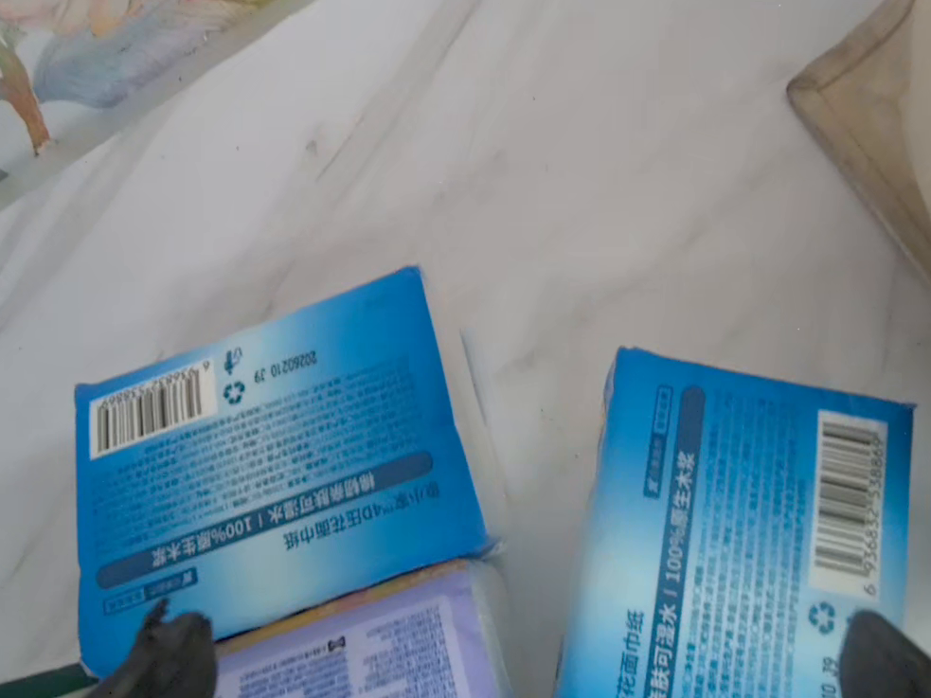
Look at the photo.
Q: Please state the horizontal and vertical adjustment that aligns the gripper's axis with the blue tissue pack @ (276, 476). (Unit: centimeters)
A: left 8.1 and down 5.3
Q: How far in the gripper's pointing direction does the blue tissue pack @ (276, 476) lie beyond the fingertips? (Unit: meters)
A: 0.094
